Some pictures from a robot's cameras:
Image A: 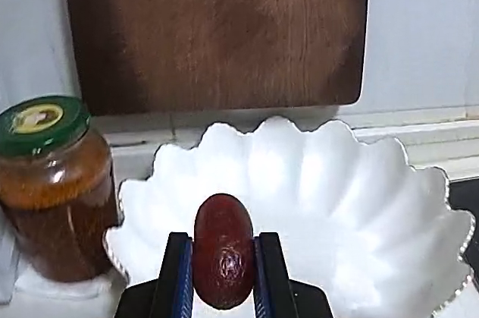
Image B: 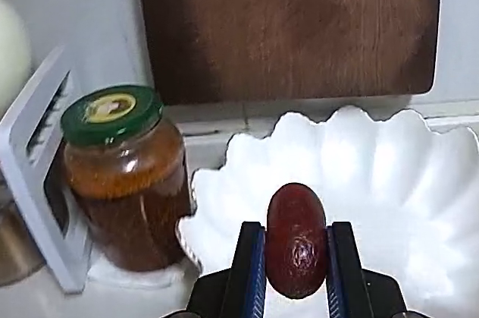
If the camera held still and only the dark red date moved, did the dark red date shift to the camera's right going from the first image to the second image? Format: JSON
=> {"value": "yes"}
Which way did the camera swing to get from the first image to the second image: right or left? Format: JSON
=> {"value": "left"}
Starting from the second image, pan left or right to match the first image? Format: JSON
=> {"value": "right"}
